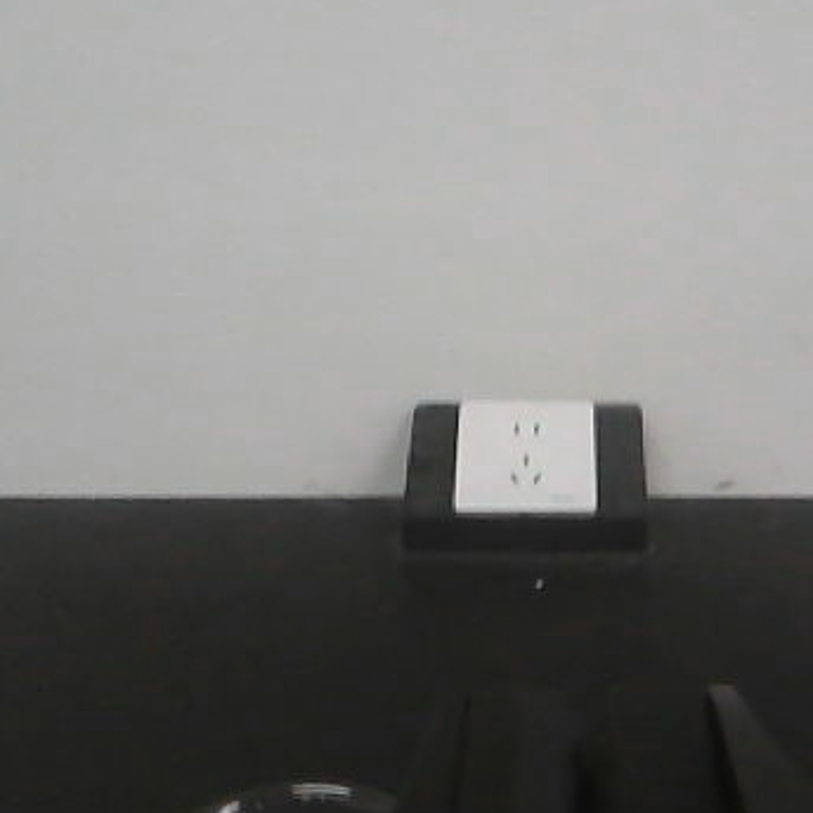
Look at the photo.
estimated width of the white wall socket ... 85 millimeters
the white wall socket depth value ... 722 millimeters
